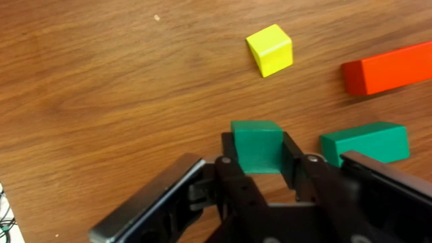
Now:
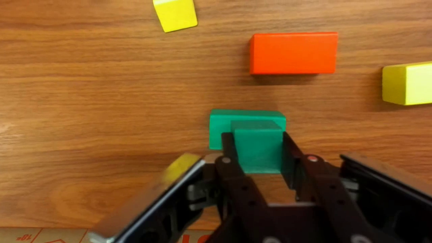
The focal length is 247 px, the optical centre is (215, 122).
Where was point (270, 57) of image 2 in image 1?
[382, 76]
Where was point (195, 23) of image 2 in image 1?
[291, 62]
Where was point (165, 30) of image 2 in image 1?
[264, 75]
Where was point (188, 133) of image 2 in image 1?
hidden
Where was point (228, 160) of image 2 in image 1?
on the gripper
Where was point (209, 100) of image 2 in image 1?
[316, 128]
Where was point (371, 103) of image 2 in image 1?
out of view
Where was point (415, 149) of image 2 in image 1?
out of view
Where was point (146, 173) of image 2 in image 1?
hidden
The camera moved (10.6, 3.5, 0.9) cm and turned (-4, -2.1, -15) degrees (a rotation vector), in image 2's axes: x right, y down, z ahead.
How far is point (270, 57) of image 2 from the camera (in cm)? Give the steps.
Match in image 1: (382, 76)
Lens distortion: small
Corrected for the turn = (382, 76) rotated by (4, 2.1, 15) degrees = (406, 105)
Disparity in x = 406 - 270 = 136 px
Pixels from centre = 406 - 215 = 191 px
Depth = (focal length × move right - pixels from centre × move ahead) / disparity = (247 × 10.6 - 191 × 0.9) / 136 = (2618.2 - 171.9) / 136 = 2446.3 / 136 = 18.0 cm
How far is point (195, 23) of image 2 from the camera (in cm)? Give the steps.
Match in image 1: (291, 62)
Lens distortion: small
Corrected for the turn = (291, 62) rotated by (4, 2.1, 15) degrees = (318, 66)
Disparity in x = 318 - 195 = 123 px
Pixels from centre = 318 - 215 = 103 px
Depth = (focal length × move right - pixels from centre × move ahead) / disparity = (247 × 10.6 - 103 × 0.9) / 123 = (2618.2 - 92.7) / 123 = 2525.5 / 123 = 20.5 cm
